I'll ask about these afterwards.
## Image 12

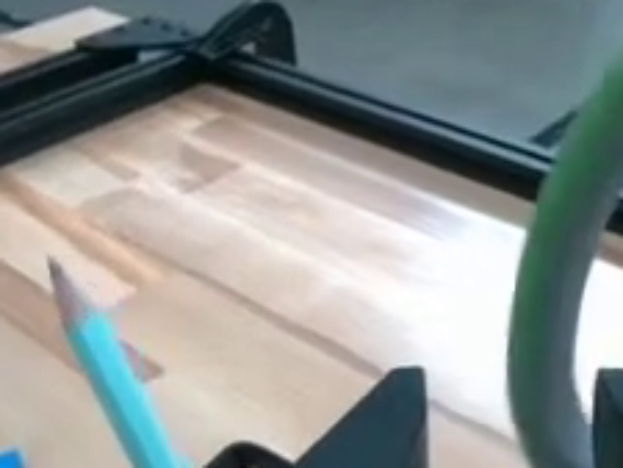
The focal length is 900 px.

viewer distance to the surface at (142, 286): 39.9 cm
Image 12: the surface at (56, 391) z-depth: 34.7 cm
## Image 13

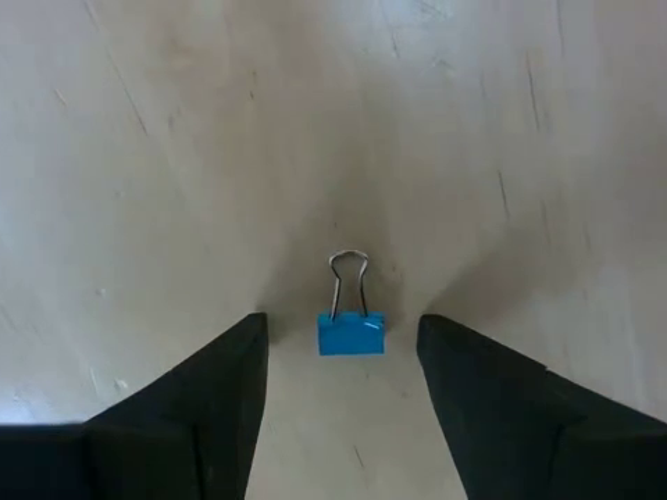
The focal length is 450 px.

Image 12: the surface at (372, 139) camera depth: 49.3 cm
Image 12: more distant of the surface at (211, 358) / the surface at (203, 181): the surface at (203, 181)
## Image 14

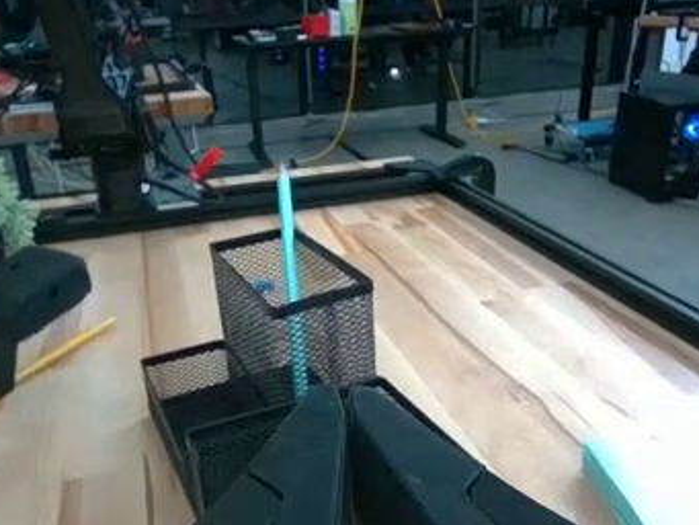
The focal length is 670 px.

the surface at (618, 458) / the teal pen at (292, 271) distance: 19.0 cm
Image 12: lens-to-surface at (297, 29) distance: 300.3 cm
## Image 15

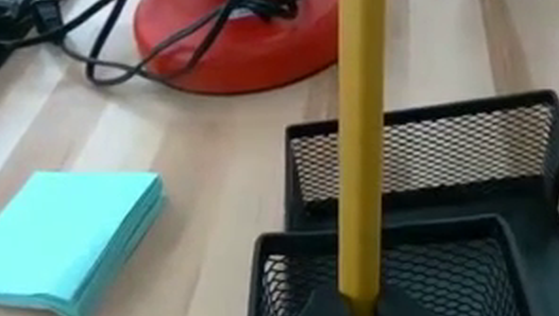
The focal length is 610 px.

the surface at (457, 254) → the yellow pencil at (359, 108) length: 5.1 cm
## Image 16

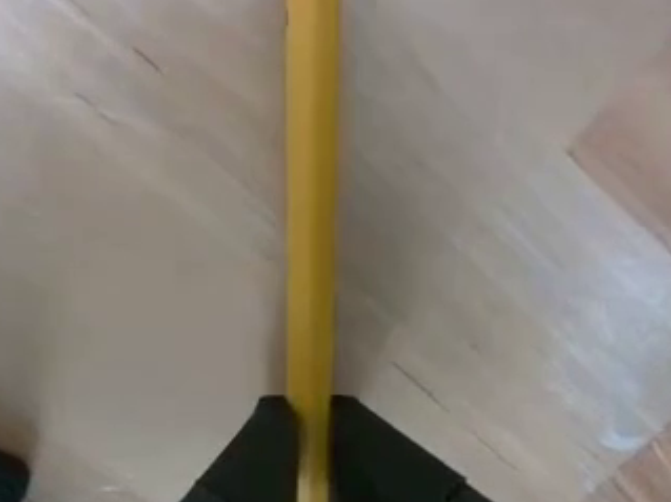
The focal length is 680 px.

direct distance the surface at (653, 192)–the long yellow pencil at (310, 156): 5.2 cm
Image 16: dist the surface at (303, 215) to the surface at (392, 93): 2.1 cm
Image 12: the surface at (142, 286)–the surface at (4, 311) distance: 5.6 cm
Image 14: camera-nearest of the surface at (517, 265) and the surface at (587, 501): the surface at (587, 501)
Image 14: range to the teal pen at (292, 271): 37.1 cm
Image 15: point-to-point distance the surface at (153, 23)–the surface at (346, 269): 30.9 cm
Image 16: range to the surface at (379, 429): 9.1 cm
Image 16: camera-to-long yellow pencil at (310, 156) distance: 9.7 cm
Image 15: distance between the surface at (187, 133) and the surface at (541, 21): 21.6 cm
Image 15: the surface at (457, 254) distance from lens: 12.7 cm
